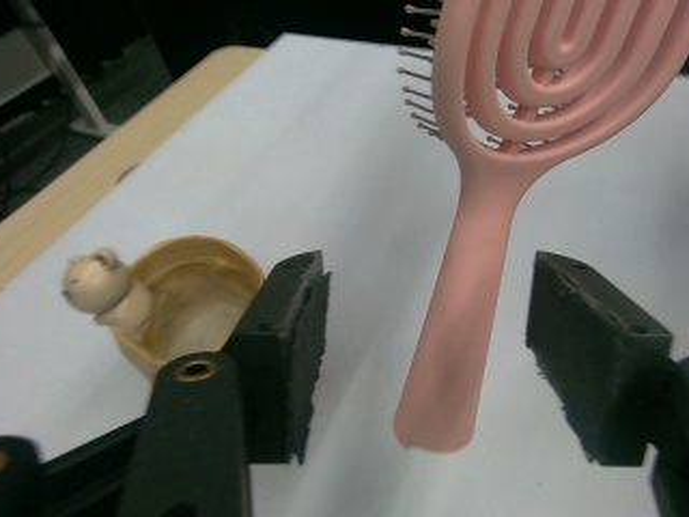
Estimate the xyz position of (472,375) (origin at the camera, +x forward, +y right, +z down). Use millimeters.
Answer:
(132, 37, 34)

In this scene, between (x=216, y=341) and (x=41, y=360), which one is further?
(x=41, y=360)

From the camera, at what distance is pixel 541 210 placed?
1.066 ft

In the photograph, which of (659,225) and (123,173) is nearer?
(659,225)

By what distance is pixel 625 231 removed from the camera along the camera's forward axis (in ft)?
0.991

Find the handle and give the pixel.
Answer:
(470, 291)

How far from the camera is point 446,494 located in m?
0.219

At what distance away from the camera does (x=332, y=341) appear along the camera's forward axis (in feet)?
0.928

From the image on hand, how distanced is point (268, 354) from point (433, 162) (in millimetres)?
326

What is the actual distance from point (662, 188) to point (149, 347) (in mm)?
352

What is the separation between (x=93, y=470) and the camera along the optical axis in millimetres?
65

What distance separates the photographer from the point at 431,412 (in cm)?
13.5

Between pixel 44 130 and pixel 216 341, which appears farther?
pixel 44 130

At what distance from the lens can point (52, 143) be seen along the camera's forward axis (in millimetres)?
1778

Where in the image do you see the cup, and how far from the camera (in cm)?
[184,296], 26.2 cm

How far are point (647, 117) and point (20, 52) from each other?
181.5cm

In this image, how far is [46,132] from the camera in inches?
71.81

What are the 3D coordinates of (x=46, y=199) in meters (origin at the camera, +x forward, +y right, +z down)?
(0.450, -0.269, -0.054)

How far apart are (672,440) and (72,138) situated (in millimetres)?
2052
